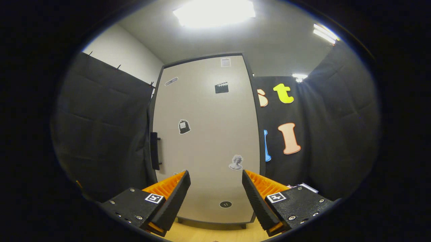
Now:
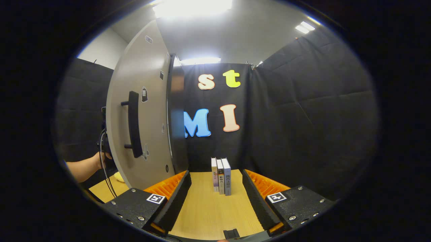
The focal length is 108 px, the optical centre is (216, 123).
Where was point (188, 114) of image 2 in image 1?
hidden
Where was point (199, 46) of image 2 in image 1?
hidden
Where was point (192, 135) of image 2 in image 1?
hidden
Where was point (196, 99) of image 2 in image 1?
hidden
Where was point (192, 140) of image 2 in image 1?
hidden
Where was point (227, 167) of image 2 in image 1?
hidden
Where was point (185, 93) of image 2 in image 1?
hidden
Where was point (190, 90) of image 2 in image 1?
hidden
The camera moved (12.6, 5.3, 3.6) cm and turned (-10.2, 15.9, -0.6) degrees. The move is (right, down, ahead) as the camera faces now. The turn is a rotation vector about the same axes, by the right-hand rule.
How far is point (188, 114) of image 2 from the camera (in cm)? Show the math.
In image 1: hidden, so can't triangulate
Depth by eye ≈ 106.4 cm
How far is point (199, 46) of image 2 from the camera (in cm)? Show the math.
In image 1: hidden, so can't triangulate
Depth by eye ≈ 188.4 cm
